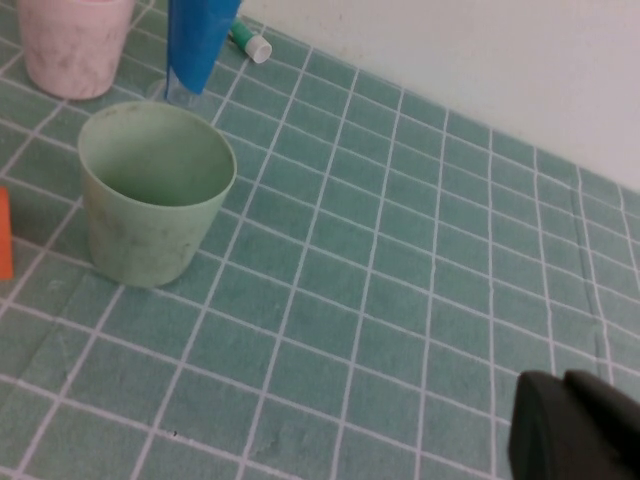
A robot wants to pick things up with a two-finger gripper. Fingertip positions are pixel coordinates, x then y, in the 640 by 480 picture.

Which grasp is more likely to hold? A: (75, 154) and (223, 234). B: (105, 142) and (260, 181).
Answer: A

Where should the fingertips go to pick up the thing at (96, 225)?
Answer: [[64, 170], [232, 211]]

